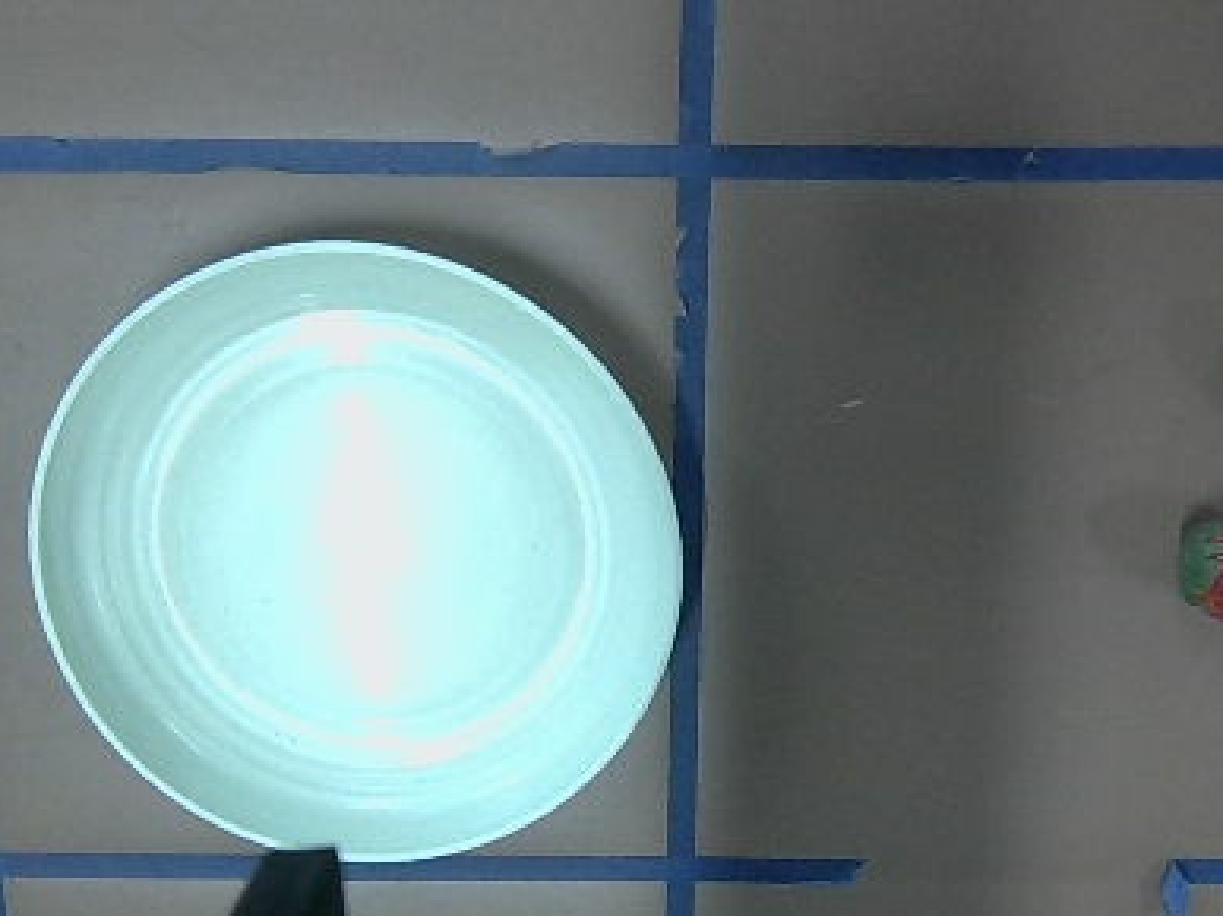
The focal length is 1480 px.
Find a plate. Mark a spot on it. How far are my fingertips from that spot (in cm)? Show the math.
Where the fingertips would meet: pixel (786, 883), depth ≈ 15.9 cm
Plate: pixel (355, 544), depth ≈ 46.5 cm
Ahead = object depth - fingertip depth = 46.5 - 15.9 = 30.6 cm
Right of the fingertips ≈ -11.3 cm
Down from the fingertips ≈ -3.2 cm
Distance = √(ahead² + right² + down²) = √(30.6² + (-11.3)² + (-3.2)²) = 32.8 cm
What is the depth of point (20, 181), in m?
0.439
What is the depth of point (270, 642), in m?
0.474
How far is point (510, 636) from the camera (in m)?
0.473
